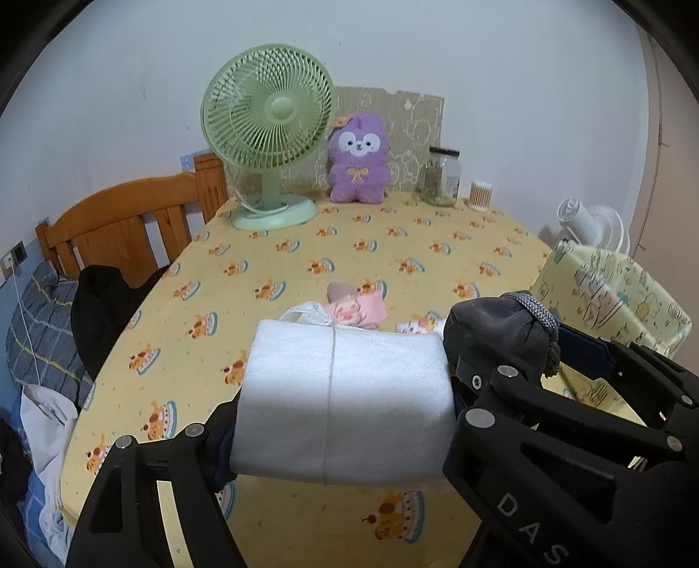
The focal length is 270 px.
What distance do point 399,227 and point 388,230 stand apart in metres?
0.03

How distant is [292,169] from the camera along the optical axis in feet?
1.97

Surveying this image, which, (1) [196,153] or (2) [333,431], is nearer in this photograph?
(2) [333,431]

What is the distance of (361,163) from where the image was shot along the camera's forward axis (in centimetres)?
51.2

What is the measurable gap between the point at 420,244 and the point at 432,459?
36.6 centimetres

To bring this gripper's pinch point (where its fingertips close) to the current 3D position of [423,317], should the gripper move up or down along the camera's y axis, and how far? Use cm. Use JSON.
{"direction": "up", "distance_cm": 2.2}

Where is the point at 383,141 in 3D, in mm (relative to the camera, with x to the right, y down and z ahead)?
(69, -362, 515)

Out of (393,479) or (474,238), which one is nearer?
(393,479)

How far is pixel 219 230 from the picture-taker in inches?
17.75

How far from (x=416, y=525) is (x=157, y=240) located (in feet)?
2.88

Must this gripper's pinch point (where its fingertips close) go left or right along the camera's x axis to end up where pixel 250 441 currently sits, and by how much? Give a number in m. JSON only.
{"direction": "left", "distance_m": 0.032}

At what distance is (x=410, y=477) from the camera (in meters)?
0.07

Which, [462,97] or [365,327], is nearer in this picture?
[365,327]

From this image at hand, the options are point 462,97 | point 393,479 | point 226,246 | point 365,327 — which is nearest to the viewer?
point 393,479

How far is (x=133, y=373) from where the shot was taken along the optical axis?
191mm

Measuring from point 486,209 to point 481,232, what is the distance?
173 mm

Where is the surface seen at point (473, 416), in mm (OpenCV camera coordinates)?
(28, 26, 55)

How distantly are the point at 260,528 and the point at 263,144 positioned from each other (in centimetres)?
42.5

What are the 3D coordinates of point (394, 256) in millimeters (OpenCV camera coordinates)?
(59, -68, 368)

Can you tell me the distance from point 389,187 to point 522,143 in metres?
0.44

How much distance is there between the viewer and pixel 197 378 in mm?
198

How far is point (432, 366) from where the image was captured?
100 millimetres

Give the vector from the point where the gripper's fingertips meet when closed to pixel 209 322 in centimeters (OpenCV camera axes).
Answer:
(-14.9, -1.7, 12.3)

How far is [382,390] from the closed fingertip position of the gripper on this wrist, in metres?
0.04

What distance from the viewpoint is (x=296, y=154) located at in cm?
38.2

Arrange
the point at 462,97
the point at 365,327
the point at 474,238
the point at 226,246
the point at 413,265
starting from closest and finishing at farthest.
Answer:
1. the point at 365,327
2. the point at 413,265
3. the point at 226,246
4. the point at 474,238
5. the point at 462,97

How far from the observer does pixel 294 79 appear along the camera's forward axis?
28.5cm
